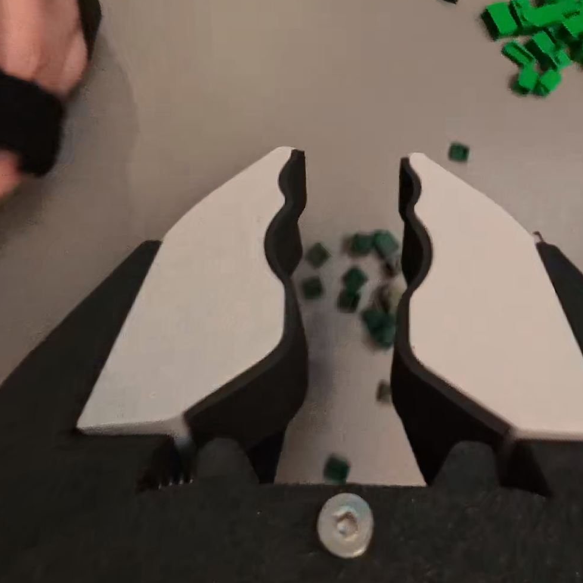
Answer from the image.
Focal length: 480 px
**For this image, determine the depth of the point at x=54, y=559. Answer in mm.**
approximately 56 mm

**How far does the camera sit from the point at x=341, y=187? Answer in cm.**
approximately 20.9 cm

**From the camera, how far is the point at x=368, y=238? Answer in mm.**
approximately 198 mm

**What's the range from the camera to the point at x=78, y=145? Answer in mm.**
approximately 213 mm

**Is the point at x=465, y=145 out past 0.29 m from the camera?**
no

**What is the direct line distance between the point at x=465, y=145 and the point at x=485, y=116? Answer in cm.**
approximately 1.8 cm

